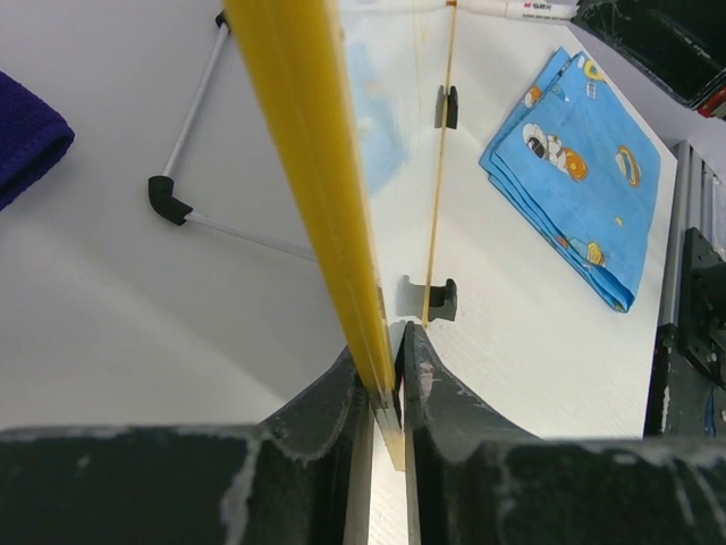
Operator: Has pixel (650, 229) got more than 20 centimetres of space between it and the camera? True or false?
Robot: true
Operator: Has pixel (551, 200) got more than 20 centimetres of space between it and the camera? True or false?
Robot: true
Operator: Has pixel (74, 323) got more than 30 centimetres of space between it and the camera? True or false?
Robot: false
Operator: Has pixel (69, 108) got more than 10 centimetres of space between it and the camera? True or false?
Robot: true
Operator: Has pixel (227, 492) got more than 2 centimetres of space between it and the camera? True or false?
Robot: true
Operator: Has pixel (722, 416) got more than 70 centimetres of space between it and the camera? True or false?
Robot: false
